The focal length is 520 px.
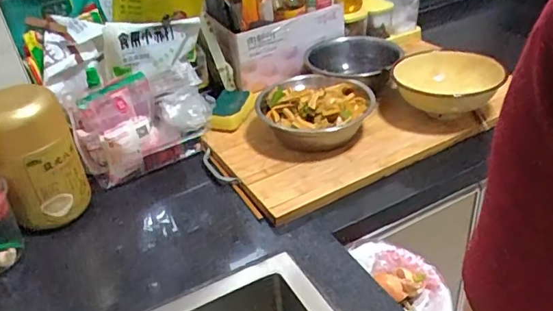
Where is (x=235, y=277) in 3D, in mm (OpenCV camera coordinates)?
(-49, 147, 619)

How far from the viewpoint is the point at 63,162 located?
0.680 meters

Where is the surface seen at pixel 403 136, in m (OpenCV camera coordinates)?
(0.203, -0.030, 0.826)

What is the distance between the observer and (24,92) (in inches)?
25.89

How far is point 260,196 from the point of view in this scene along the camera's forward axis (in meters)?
0.729

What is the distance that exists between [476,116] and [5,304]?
73.8 centimetres

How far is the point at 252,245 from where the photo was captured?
679 millimetres

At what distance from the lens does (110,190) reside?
2.546 ft

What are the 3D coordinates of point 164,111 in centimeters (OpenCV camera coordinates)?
(-17.7, -7.0, 81.6)

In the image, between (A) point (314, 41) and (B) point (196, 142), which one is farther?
(A) point (314, 41)

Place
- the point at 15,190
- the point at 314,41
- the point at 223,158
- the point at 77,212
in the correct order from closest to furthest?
the point at 15,190
the point at 77,212
the point at 223,158
the point at 314,41

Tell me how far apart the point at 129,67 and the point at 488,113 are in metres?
0.560

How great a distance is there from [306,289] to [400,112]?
1.306 ft

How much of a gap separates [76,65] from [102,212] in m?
0.222

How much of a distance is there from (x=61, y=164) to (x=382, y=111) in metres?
0.509

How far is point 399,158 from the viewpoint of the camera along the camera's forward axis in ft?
2.572

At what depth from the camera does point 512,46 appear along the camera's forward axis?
153.2 cm

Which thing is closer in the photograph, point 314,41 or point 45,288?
point 45,288

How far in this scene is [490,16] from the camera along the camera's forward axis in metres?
1.464

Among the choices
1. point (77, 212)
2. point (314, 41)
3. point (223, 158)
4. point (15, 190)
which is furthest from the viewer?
point (314, 41)

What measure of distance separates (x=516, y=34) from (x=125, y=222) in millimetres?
1288

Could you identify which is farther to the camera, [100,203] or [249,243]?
[100,203]

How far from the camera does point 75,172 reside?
0.704 metres
